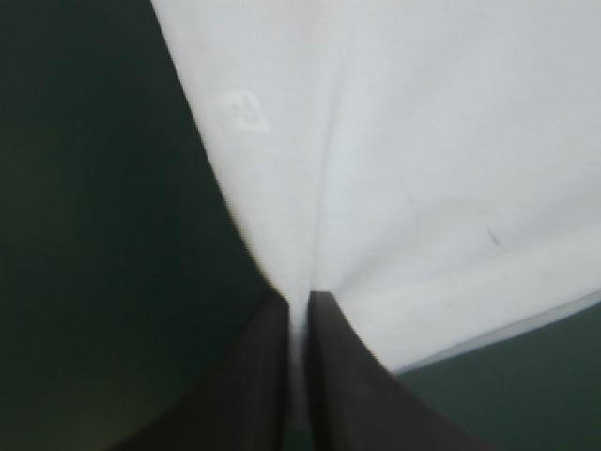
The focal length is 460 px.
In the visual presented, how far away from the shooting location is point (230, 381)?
7.7cm

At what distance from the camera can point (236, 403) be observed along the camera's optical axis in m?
0.070

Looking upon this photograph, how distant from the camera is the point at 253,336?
0.302 feet

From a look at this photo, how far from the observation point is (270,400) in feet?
0.245

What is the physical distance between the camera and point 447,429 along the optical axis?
6.3 cm

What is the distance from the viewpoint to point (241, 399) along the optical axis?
7.1 centimetres

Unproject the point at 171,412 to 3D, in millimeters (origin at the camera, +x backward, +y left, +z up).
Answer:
(-67, 18, -30)

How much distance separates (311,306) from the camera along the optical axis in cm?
10.5

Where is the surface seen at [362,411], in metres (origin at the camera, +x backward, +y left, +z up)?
(-0.068, -0.010, -0.030)

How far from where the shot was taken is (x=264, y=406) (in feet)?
0.231

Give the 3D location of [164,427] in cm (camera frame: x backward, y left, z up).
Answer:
(-6.4, 1.8, -3.1)

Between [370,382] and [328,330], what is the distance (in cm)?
1.9

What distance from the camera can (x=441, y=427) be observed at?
6.4cm
